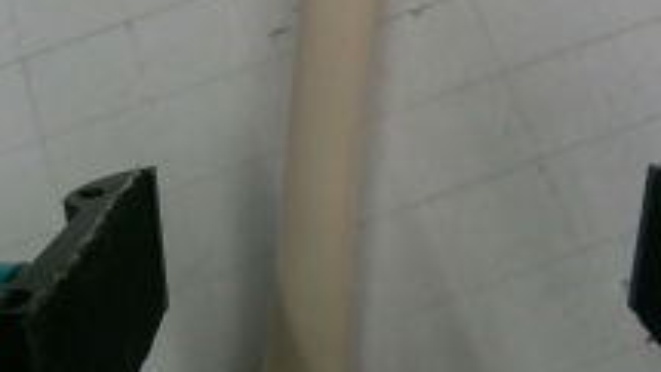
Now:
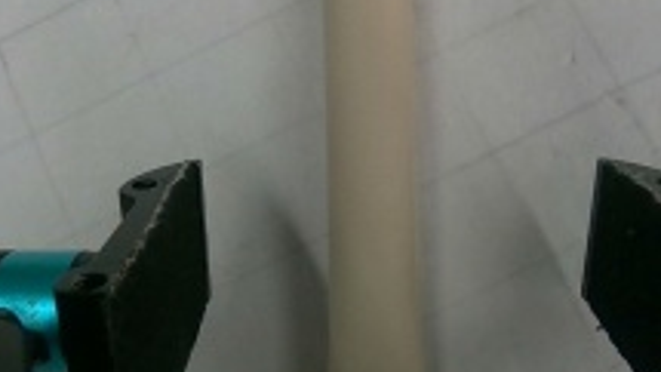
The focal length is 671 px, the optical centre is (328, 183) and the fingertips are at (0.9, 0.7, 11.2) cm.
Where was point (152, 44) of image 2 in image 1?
[155, 75]
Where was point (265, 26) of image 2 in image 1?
[252, 71]
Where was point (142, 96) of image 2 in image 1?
[141, 117]
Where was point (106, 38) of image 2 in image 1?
[117, 65]
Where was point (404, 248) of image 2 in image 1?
[340, 269]
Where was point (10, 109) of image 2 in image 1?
[27, 114]
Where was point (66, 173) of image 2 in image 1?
[67, 174]
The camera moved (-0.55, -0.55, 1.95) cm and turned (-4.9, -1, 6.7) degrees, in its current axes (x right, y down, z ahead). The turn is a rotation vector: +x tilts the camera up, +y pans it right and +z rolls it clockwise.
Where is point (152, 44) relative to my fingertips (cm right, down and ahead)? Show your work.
In image 1: (155, 75)
Lens distortion: small
With the camera's turn undone = (155, 75) rotated by (4.9, 1, -6.7) degrees = (150, 37)
Parallax in y = 37 - 44 = -7 px, too small to triangulate
Depth: about 11.9 cm
Right of the camera = (x - centre x) * depth / focal length = (152 - 328) * 11.9 / 671 = -3.1 cm
Down from the camera = (y - centre y) * depth / focal length = (44 - 183) * 11.9 / 671 = -2.5 cm
Offset = (right, down, depth) - fingertips = (-3.1, -2.5, 11.9) - (0.9, 0.7, 11.2) = (-4.0, -3.2, 0.7) cm
Between the fingers? no
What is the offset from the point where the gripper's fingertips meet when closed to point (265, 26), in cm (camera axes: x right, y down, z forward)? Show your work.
In image 1: (252, 71)
Lens distortion: small
With the camera's turn undone = (252, 71) rotated by (4.9, 1, -6.7) degrees = (246, 21)
Parallax in x = 246 - 265 = -19 px
Pixels from centre = 246 - 328 = -82 px
Depth = (focal length * move right - pixels from centre * move ahead) / parallax = (671 * (-0.55) - (-82) * 1.95) / (-19) = (-369.05 - (-159.9)) / (-19) = -209.15 / (-19) = 11.0 cm
Right of the camera = (x - centre x) * depth / focal length = (265 - 328) * 11.0 / 671 = -1.0 cm
Down from the camera = (y - centre y) * depth / focal length = (26 - 183) * 11.0 / 671 = -2.6 cm
Offset = (right, down, depth) - fingertips = (-1.0, -2.6, 11.0) - (0.9, 0.7, 11.2) = (-1.9, -3.3, -0.2) cm
Between the fingers? no
